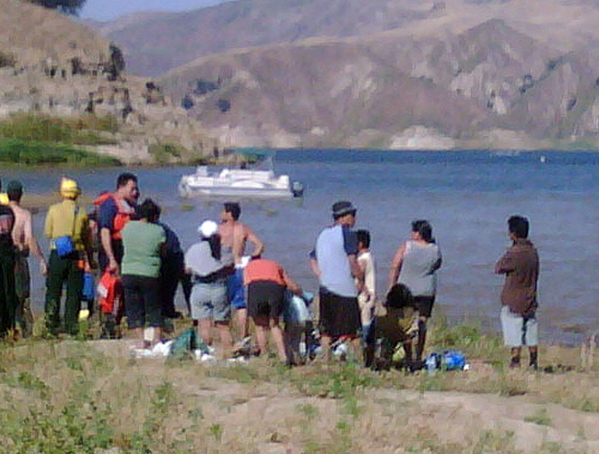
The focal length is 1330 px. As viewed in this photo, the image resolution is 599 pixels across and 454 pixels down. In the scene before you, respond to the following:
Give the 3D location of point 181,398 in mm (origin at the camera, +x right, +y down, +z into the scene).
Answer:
(-831, 1205, 9366)

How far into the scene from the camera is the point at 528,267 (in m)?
12.1

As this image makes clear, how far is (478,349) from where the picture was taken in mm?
14875

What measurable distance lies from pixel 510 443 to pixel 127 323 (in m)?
5.57

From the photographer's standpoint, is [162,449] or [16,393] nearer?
[162,449]

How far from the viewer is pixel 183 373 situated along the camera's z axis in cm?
1062

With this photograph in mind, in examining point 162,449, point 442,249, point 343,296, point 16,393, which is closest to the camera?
point 162,449

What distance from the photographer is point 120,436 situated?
7.98m

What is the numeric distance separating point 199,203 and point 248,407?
44.1 meters

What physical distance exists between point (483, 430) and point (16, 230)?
537 centimetres

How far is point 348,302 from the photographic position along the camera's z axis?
37.5 feet

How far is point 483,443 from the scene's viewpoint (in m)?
8.44

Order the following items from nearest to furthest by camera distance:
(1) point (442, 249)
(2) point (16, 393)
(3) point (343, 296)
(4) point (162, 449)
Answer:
(4) point (162, 449)
(2) point (16, 393)
(3) point (343, 296)
(1) point (442, 249)

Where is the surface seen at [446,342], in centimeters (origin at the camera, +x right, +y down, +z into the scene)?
(172, 135, 1557)

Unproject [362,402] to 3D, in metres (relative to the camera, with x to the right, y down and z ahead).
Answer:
(0.46, 1.27, 9.68)

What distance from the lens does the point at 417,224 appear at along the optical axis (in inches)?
489

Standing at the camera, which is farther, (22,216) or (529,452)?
(22,216)

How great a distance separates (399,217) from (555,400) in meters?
34.7

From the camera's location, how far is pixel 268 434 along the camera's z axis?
851 cm

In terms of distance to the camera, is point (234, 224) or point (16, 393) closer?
point (16, 393)

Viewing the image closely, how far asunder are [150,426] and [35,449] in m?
0.88

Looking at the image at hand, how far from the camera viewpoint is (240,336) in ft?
45.4

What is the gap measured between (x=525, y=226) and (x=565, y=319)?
8.31m
